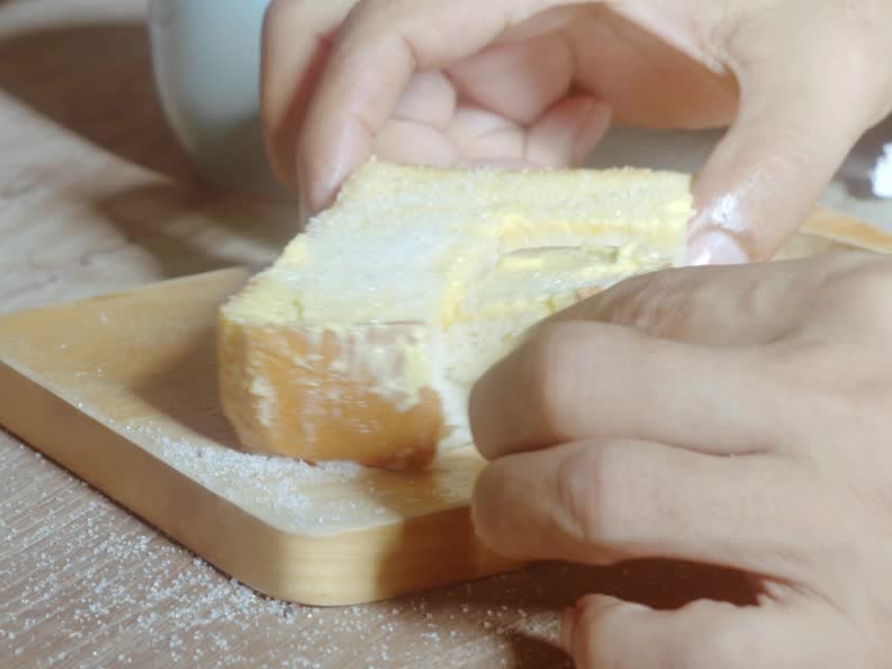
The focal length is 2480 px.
### What is the distance between the camera and the slice of bread?
Options: 26.3 centimeters | 15.3 centimeters | 45.3 centimeters | 78.1 centimeters
45.3 centimeters

